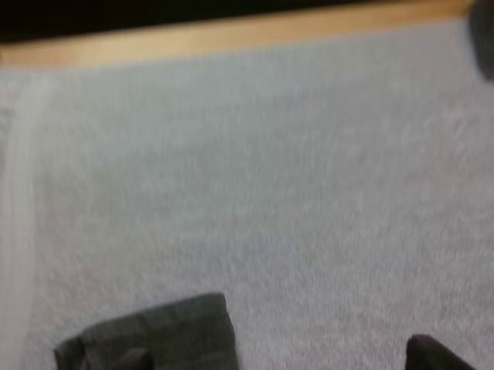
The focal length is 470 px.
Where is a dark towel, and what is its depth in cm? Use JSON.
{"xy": [187, 334], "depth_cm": 39.4}
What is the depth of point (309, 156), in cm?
54.2
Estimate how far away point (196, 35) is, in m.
0.651
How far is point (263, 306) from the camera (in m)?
0.447
